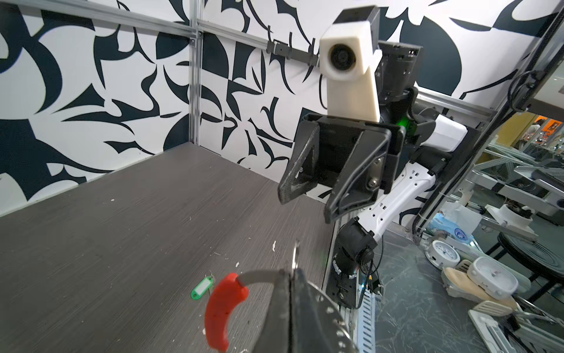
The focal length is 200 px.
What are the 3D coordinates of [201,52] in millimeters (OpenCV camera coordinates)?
(-355, -436, 790)

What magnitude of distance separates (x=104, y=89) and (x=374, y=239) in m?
0.820

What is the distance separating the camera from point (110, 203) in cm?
53.1

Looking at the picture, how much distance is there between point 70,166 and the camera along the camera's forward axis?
0.547 m

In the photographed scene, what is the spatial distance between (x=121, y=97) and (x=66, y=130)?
16.0 cm

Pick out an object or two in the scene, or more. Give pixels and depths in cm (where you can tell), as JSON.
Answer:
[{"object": "green tag", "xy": [202, 287], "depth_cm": 41.5}, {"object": "curved red strip", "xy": [224, 312]}]

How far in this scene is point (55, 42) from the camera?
17.55 inches

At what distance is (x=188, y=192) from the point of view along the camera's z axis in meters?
0.639

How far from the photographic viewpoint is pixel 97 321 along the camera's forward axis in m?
0.336

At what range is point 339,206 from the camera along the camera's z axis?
143 millimetres

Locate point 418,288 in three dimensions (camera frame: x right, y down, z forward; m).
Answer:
(0.361, 0.313, 0.552)

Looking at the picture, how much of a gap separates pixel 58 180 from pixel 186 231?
373mm

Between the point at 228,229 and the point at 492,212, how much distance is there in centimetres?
129.2

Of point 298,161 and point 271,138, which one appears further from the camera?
point 271,138

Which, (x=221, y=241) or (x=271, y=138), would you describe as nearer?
(x=221, y=241)

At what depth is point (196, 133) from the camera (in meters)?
0.931

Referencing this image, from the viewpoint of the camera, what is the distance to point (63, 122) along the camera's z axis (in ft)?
1.659
